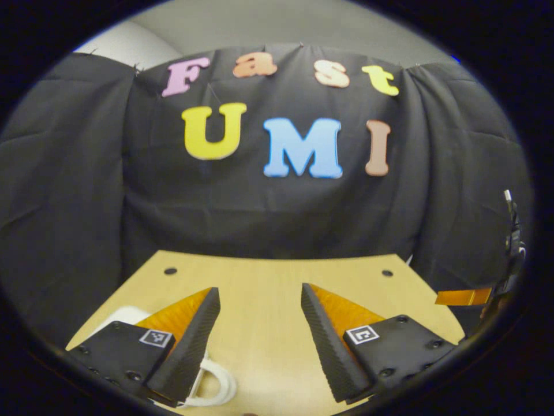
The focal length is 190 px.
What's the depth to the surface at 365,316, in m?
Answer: I'd say 0.082 m.
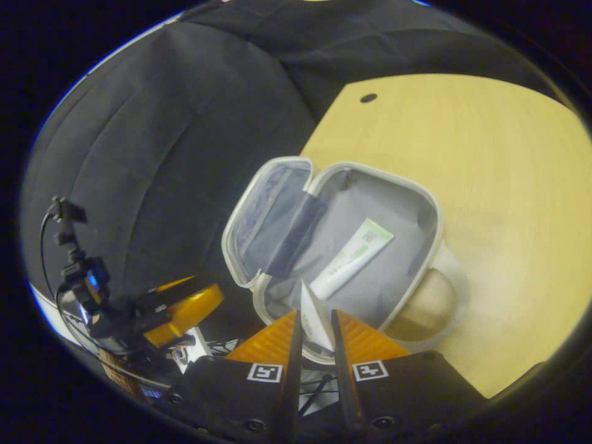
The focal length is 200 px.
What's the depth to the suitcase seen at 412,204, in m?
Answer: I'd say 0.227 m.
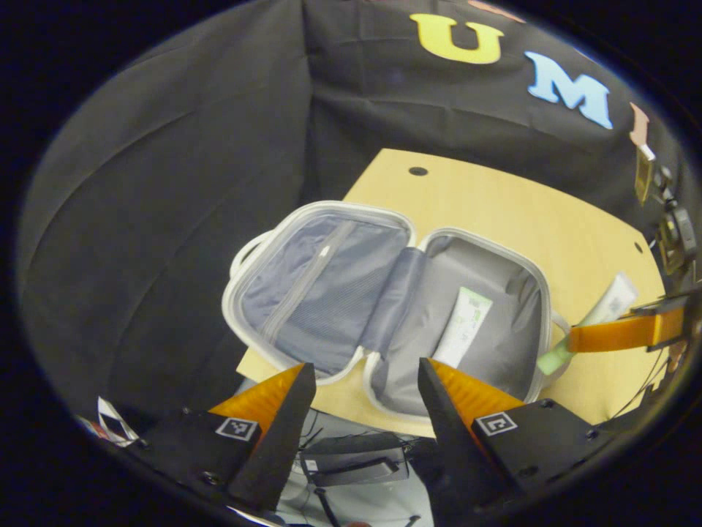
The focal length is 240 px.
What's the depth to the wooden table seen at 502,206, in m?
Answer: I'd say 0.545 m.
